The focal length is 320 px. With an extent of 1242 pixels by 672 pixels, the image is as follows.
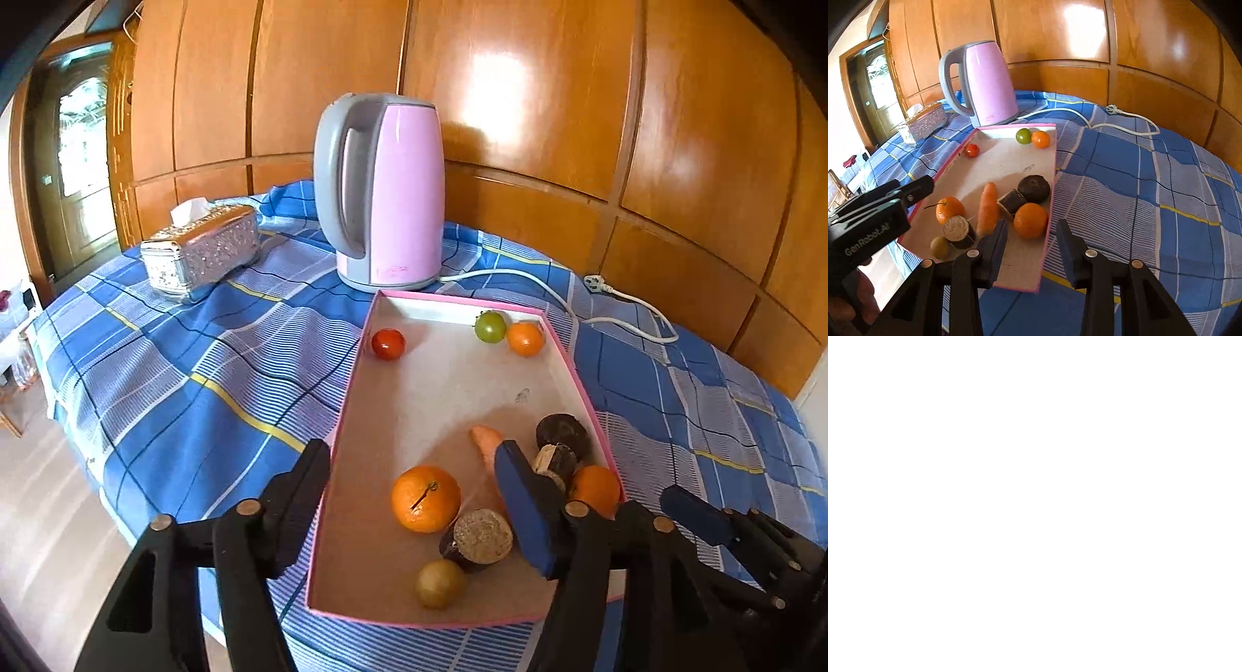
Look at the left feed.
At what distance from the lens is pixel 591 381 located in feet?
1.001

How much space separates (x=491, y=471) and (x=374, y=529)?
0.089 meters

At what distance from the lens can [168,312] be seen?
34.0 centimetres

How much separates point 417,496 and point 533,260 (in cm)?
46.7

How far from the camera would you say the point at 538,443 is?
21.8 cm

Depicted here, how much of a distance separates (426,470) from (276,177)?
0.708 meters

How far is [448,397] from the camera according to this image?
0.263m

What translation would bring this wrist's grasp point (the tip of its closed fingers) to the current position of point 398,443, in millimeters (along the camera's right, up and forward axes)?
(-9, -24, 91)

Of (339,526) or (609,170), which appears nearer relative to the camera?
(339,526)

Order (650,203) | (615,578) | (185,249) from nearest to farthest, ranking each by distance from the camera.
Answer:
(615,578), (185,249), (650,203)

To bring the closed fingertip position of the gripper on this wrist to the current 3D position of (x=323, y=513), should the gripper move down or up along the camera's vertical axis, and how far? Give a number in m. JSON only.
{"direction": "down", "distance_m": 0.047}

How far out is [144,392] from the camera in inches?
9.04

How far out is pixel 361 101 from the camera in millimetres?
229

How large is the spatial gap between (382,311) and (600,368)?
25.9 cm

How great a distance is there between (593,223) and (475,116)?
26.5 centimetres

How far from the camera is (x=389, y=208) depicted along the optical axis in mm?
324

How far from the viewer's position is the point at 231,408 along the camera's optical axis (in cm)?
22.5

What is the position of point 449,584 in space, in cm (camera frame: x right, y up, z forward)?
(1.9, -11.2, 12.9)

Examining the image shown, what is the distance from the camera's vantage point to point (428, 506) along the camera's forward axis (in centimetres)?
15.7

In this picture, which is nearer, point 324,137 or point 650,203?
point 324,137

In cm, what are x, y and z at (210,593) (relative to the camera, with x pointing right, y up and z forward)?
(-11.9, -13.8, 12.2)

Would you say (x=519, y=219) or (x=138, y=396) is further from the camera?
(x=519, y=219)

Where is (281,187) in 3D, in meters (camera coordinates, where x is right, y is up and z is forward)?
(-0.285, 0.378, 0.581)

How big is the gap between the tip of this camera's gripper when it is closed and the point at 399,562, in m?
0.084

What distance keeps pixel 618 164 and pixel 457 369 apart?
0.445 metres

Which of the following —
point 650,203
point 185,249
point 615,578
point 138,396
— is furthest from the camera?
point 650,203

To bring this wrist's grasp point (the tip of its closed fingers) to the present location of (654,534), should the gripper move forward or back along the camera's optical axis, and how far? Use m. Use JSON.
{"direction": "back", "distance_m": 0.075}
